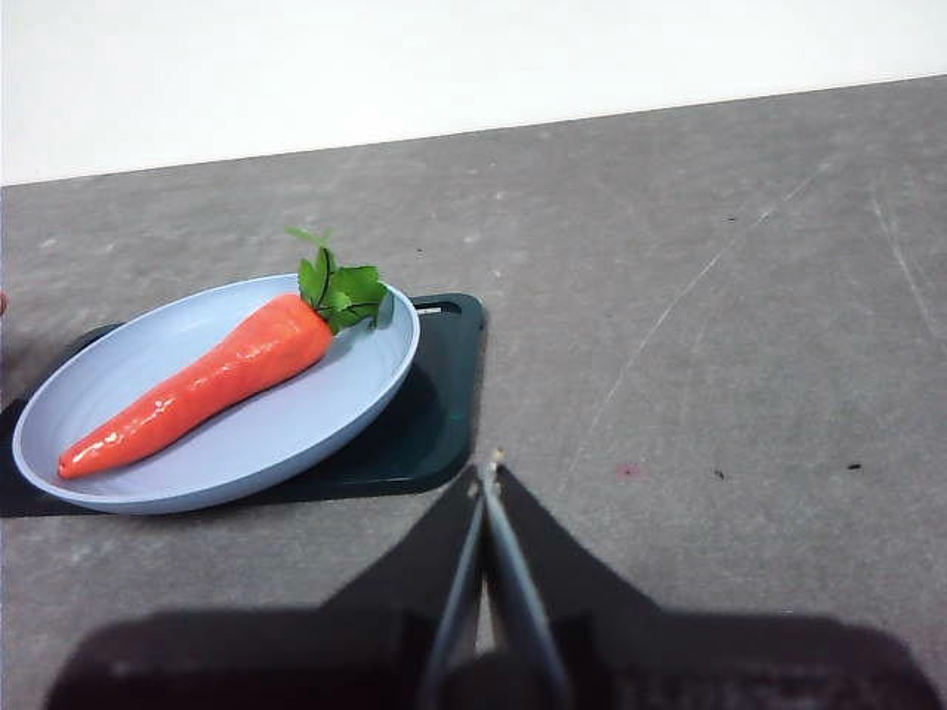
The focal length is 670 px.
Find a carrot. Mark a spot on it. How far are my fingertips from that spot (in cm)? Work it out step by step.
Where the fingertips would meet: pixel (490, 513), depth ≈ 12.3 cm
Carrot: pixel (287, 333), depth ≈ 34.6 cm
Ahead = object depth - fingertip depth = 34.6 - 12.3 = 22.3 cm
Right of the fingertips ≈ -10.3 cm
Down from the fingertips ≈ -4.0 cm
Straight-line distance = √(ahead² + right² + down²) = √(22.3² + (-10.3)² + (-4.0)²) = 24.9 cm
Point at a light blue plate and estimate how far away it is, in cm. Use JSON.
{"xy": [274, 435], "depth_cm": 32.4}
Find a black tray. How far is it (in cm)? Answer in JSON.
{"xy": [416, 447], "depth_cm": 30.7}
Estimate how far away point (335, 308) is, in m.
0.366
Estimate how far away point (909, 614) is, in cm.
21.6
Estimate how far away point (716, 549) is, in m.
0.247
